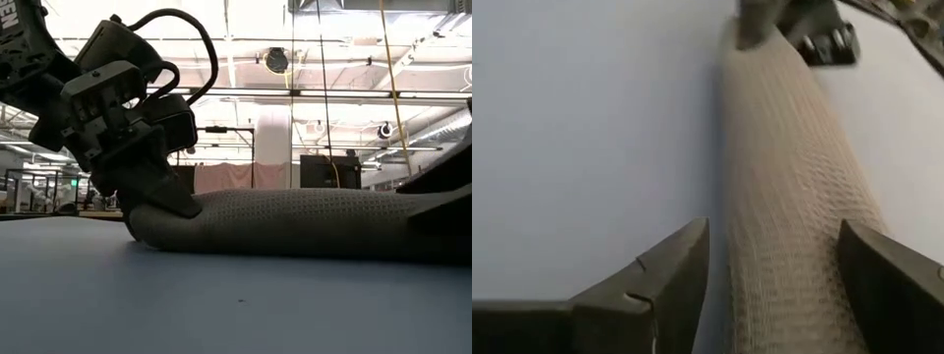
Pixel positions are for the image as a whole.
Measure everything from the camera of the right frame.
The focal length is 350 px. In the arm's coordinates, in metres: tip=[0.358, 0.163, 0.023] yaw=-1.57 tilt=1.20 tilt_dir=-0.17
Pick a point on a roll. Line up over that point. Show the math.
Roll: pixel (792, 234)
Where the gripper would land: (773, 236)
Error right in the image: about 0.005 m
Error up in the image: about 0.001 m
Image right, in the arm's axes = (cos(yaw), sin(yaw)) = (cos(-1.57), sin(-1.57)) = (0.001, -1.000)
Image up, in the arm's axes = (-sin(yaw), cos(yaw)) = (1.000, 0.001)
Move = error right * image right + error up * image up = 0.005 * (0.001, -1.000) + 0.001 * (1.000, 0.001) = (0.001, -0.005) m
New position = tip + move = (0.358, 0.163) + (0.001, -0.005) = (0.359, 0.158) m
Length of the move = sqrt(0.001^2 + (-0.005)^2) = 0.005 m
Lined up before moving (within 0.02 m)? 0.005 < 0.02, so yes
